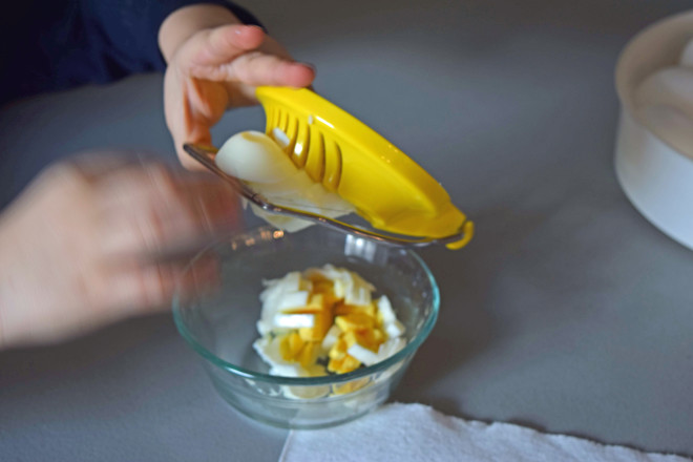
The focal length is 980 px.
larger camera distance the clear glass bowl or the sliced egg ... The clear glass bowl
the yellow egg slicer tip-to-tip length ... 129 millimetres
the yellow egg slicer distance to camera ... 419 millimetres
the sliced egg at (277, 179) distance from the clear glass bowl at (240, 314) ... 129 millimetres
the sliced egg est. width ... 35 millimetres
